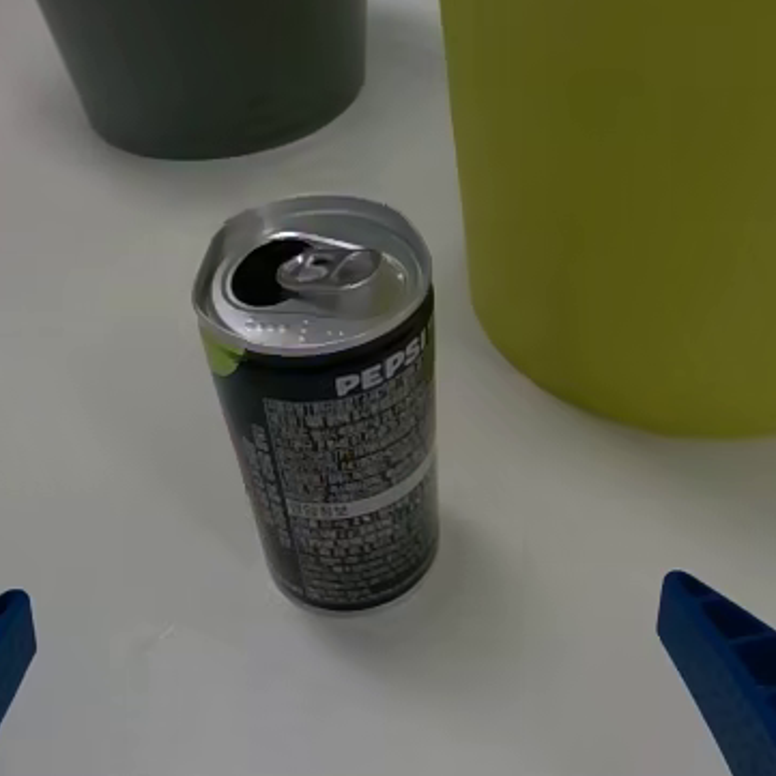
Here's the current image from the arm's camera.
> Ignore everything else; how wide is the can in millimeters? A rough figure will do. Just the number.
50
